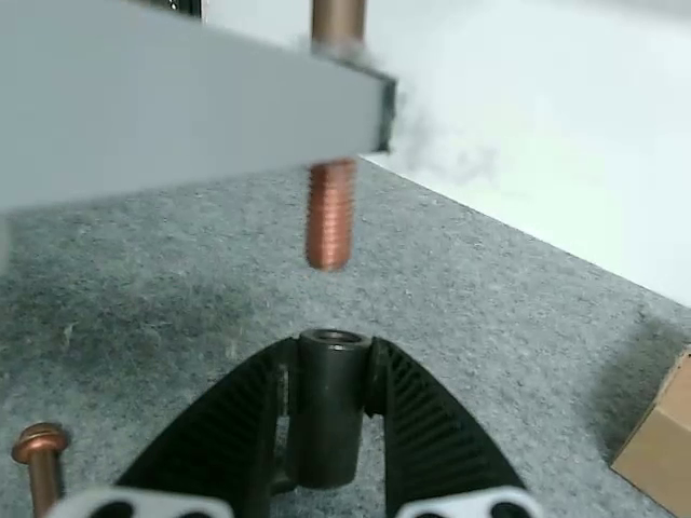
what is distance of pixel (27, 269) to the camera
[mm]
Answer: about 318 millimetres
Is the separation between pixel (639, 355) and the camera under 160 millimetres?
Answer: no
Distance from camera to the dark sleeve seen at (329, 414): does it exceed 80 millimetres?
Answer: yes
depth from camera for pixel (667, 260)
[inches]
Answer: about 16.4 inches
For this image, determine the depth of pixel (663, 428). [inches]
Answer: about 9.1 inches
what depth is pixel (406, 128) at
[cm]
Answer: about 53.7 centimetres
